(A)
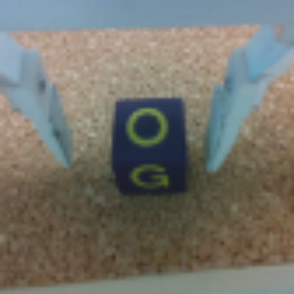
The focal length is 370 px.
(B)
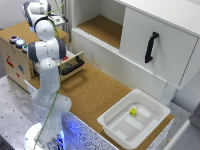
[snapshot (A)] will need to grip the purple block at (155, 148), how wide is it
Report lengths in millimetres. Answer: Close to 32 millimetres.
